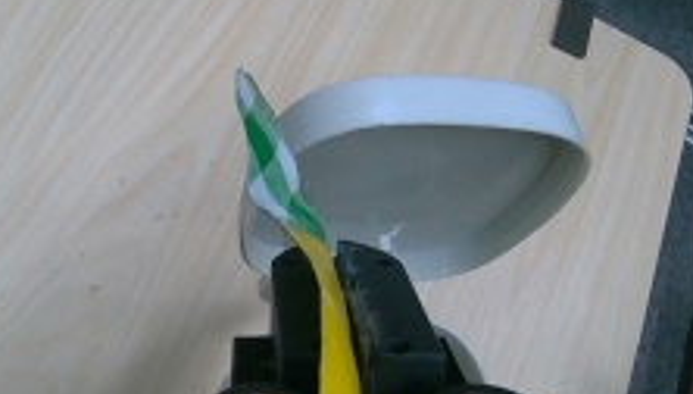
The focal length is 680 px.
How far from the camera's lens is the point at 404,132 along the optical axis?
0.146 m

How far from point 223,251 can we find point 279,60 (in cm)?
11.3

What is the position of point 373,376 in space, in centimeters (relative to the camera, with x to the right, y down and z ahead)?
(0.3, 2.1, 7.9)

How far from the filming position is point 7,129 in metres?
0.295

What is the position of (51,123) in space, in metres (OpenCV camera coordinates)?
(-0.136, -0.034, 0.303)

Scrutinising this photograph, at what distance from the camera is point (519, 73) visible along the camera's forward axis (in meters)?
0.405

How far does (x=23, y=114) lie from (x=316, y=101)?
231 mm

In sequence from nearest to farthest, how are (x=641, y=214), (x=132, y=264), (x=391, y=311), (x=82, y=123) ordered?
(x=391, y=311) → (x=132, y=264) → (x=82, y=123) → (x=641, y=214)

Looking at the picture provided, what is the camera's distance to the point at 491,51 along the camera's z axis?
1.333 feet

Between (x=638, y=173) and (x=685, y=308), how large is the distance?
0.947m

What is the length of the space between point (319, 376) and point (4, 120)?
0.880 feet

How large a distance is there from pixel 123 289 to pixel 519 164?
0.604 feet

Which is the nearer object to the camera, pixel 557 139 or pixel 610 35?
pixel 557 139

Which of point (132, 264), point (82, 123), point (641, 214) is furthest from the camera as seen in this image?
point (641, 214)

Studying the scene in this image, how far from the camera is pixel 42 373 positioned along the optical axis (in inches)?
9.93

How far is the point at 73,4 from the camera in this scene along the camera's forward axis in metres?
0.336

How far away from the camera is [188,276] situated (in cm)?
28.9

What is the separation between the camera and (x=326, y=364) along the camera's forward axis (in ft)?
0.277

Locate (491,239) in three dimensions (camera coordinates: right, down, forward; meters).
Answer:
(0.038, 0.012, 0.187)

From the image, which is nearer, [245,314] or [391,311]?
[391,311]

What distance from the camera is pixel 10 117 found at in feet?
0.978

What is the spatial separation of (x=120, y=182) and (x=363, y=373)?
0.242 m

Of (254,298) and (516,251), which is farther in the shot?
(516,251)
